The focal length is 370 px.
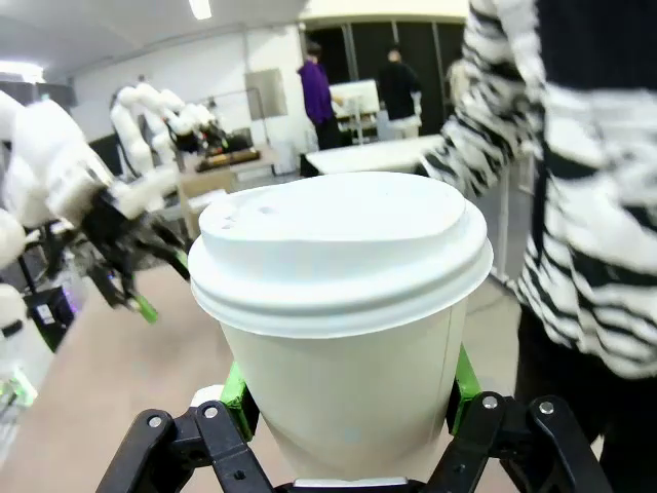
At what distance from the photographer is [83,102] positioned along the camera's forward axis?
4.92 m

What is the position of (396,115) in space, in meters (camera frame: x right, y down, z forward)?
(0.788, -1.610, 4.065)

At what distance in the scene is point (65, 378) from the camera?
0.48 m

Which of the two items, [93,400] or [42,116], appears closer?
[42,116]

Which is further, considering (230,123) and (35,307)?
(230,123)

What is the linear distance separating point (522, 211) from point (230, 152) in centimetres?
269.9

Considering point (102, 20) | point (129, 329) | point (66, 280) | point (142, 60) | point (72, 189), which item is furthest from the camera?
point (142, 60)

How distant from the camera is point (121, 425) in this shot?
1.282ft

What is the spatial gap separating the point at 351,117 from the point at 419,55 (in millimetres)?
2613

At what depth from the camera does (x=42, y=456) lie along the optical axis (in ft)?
1.08

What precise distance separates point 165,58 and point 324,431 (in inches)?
259.06

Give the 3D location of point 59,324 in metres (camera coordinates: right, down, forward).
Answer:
(-1.529, 0.389, 1.715)

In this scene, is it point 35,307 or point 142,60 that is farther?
point 142,60

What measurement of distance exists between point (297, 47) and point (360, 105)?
6.728ft

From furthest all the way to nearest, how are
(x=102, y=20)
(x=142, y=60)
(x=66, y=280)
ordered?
1. (x=142, y=60)
2. (x=102, y=20)
3. (x=66, y=280)

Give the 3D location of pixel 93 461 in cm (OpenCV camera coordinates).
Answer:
(-27.8, 24.5, 33.3)

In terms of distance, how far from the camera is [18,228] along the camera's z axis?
2.066 feet

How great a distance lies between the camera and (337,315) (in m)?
0.07

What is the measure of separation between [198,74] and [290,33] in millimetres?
1676

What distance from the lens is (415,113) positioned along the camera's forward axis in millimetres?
4025

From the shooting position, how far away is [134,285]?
429 millimetres

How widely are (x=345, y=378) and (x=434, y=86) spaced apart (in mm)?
7341

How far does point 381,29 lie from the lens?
582.9 centimetres
